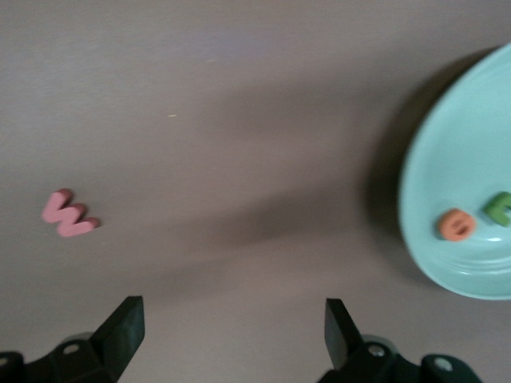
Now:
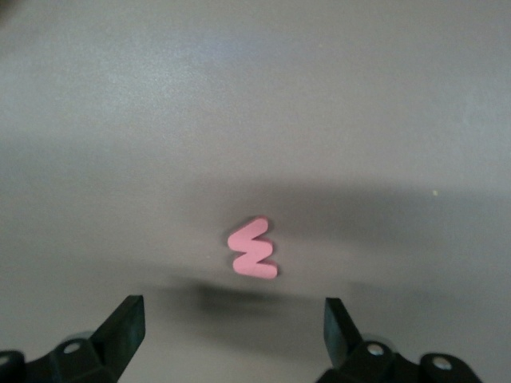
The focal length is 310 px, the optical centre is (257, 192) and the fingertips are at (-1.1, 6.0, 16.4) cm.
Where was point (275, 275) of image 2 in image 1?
[94, 226]
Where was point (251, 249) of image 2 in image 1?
[63, 216]
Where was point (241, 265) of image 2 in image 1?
[64, 230]
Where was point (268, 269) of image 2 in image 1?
[85, 224]
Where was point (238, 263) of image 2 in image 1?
[61, 230]
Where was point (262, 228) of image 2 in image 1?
[61, 198]
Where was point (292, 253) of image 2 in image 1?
[100, 206]
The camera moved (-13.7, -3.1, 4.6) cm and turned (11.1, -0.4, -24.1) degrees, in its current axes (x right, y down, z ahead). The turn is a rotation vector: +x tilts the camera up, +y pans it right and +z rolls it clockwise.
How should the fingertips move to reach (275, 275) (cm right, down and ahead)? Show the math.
In image 1: (94, 226)
Lens distortion: small
Without the rotation = (94, 226) rotated by (-11.1, 0.4, 24.1) degrees = (82, 215)
Parallax in x = 82 − 275 = -193 px
Pixels from centre = 82 − 257 = -175 px
Depth = (focal length × move right − pixels from centre × move ahead) / parallax = (310 × (-13.7) − (-175) × 4.6) / (-193) = (-4247 − (-805)) / (-193) = -3442 / (-193) = 17.8 cm
Right of the camera = (x − centre x) × depth / focal length = (275 − 257) × 17.8 / 310 = 1.0 cm
Down from the camera = (y − centre y) × depth / focal length = (275 − 192) × 17.8 / 310 = 4.8 cm
From the fingertips = (right, down, depth) − fingertips = (1.0, 4.8, 17.8) − (-1.1, 6.0, 16.4) = (2.1, -1.2, 1.4) cm
Is that point where the fingertips would close? no
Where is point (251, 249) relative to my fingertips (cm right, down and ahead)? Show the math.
In image 1: (63, 216)
Lens distortion: small
Without the rotation = (63, 216) rotated by (-11.1, 0.4, 24.1) degrees = (59, 193)
Parallax in x = 59 − 251 = -192 px
Pixels from centre = 59 − 257 = -198 px
Depth = (focal length × move right − pixels from centre × move ahead) / parallax = (310 × (-13.7) − (-198) × 4.6) / (-192) = (-4247 − (-910.8)) / (-192) = -3336.2 / (-192) = 17.4 cm
Right of the camera = (x − centre x) × depth / focal length = (251 − 257) × 17.4 / 310 = -0.3 cm
Down from the camera = (y − centre y) × depth / focal length = (249 − 192) × 17.4 / 310 = 3.2 cm
From the fingertips = (right, down, depth) − fingertips = (-0.3, 3.2, 17.4) − (-1.1, 6.0, 16.4) = (0.8, -2.8, 1.0) cm
Is that point where the fingertips would close? no
